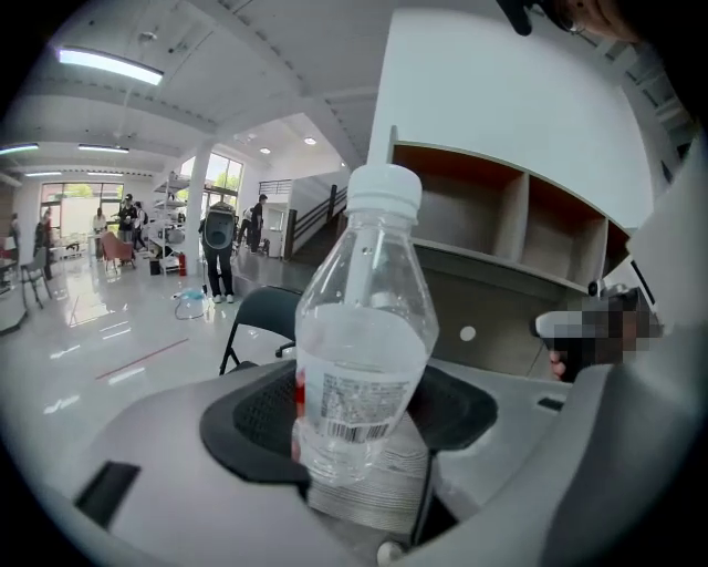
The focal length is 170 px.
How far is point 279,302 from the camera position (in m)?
0.660

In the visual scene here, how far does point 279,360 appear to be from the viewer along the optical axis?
50.17 inches

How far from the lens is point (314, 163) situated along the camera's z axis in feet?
13.055

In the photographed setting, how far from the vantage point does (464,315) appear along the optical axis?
0.435 m

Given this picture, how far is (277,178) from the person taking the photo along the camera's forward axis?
3.716 metres

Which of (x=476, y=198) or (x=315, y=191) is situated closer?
(x=476, y=198)

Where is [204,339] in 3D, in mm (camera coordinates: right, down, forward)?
(-1424, 543, 1241)

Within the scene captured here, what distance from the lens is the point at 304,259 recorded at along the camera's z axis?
4.106m

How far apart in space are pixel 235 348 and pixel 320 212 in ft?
14.972

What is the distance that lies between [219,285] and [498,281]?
2743 mm

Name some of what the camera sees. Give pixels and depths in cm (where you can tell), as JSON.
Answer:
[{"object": "chair", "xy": [260, 322], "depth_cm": 64.3}, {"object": "bottle", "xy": [365, 333]}]

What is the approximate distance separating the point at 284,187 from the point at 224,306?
11.155 ft

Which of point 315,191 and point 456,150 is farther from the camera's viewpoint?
point 315,191

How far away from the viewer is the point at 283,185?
3.794 meters

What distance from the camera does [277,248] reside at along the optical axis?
406.1 centimetres

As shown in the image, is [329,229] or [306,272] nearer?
[306,272]

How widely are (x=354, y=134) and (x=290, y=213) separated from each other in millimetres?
2307

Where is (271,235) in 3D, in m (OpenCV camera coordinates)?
(-2.134, -1.257, 4.054)
